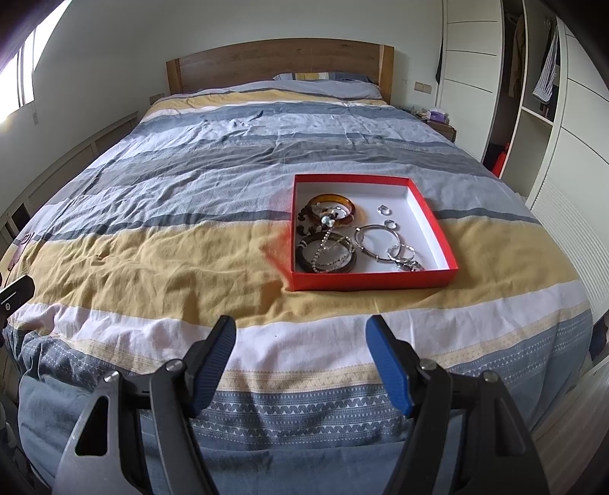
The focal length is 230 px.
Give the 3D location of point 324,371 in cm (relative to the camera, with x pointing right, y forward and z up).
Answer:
(2.1, 19.2, -10.4)

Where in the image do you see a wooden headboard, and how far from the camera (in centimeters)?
(278, 63), 134.4 centimeters

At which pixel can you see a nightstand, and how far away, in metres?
(442, 128), 1.390 metres

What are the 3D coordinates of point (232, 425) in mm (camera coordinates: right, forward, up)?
(-60, 161, -148)

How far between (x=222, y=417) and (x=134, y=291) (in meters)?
0.191

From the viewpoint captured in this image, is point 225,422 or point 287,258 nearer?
point 225,422

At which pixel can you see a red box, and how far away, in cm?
[434,225], 29.7 cm

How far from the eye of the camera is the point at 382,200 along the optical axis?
383mm

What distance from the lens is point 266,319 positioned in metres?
0.243

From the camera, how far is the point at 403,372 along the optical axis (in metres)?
0.068

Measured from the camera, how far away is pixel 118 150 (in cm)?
74.7

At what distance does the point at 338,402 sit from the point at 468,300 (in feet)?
0.665

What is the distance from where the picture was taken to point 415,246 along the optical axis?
313 mm

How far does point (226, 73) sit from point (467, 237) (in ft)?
6.510

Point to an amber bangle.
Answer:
(331, 208)

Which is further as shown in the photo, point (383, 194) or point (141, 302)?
point (383, 194)

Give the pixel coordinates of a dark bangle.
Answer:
[327, 258]

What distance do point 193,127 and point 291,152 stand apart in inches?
23.62

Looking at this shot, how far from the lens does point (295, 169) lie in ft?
1.543

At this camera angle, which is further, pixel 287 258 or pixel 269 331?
pixel 287 258

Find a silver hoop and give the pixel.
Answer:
(377, 239)

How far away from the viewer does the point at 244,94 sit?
1.212 meters

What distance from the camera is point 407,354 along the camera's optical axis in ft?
0.254
